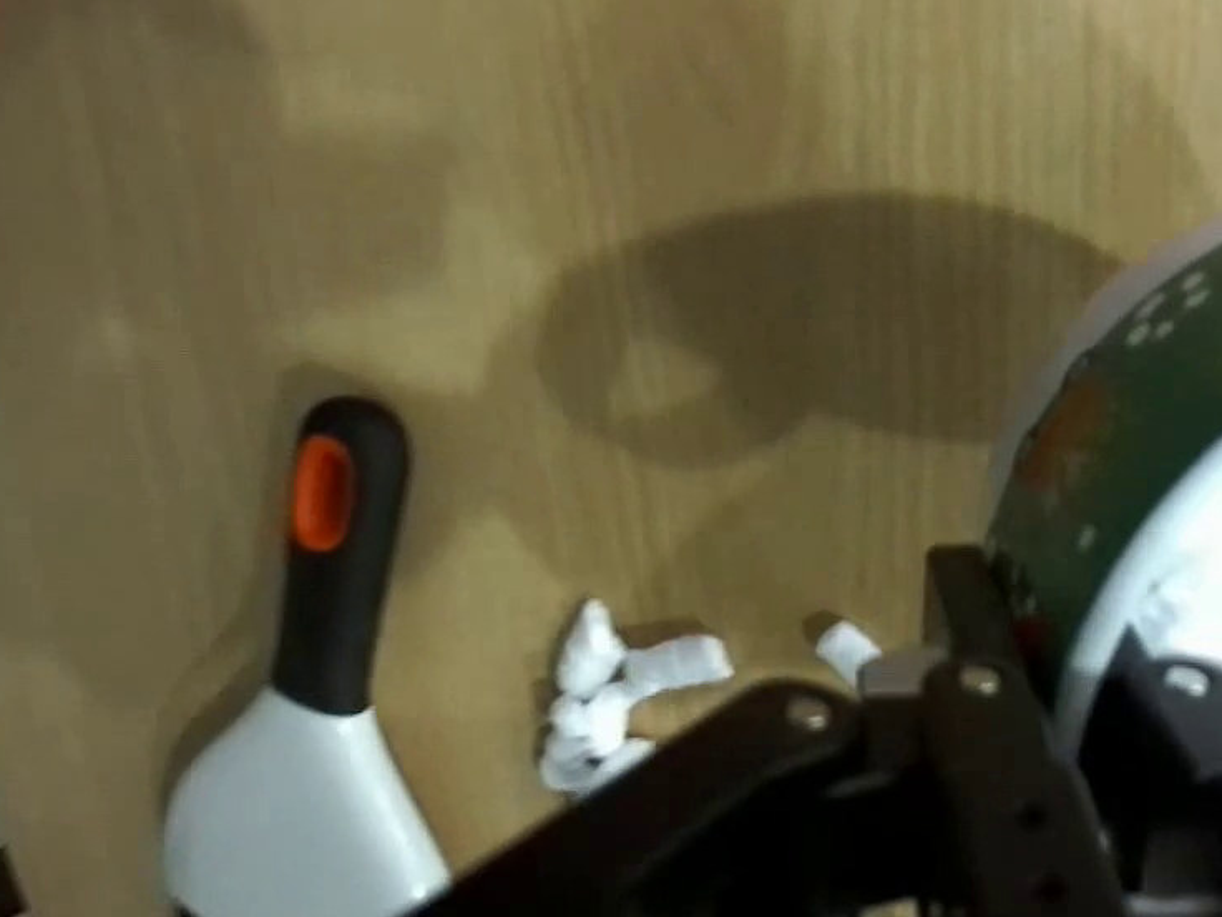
**Can the hand, opened 20 millimetres, get around the handle? Answer in JSON.**
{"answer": false}

